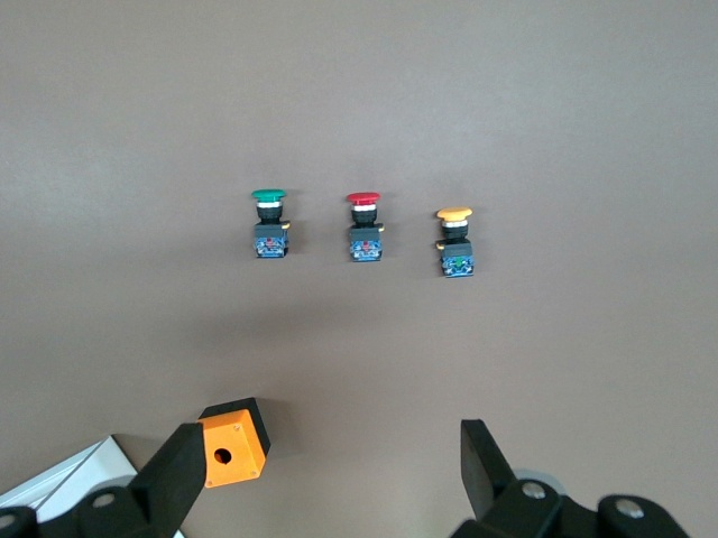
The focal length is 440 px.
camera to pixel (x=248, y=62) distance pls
Approximately 48.1 cm.
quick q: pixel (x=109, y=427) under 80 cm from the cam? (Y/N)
Y.
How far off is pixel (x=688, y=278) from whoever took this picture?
Approximately 52.0 cm.
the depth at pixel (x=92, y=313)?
Approximately 55.4 cm.
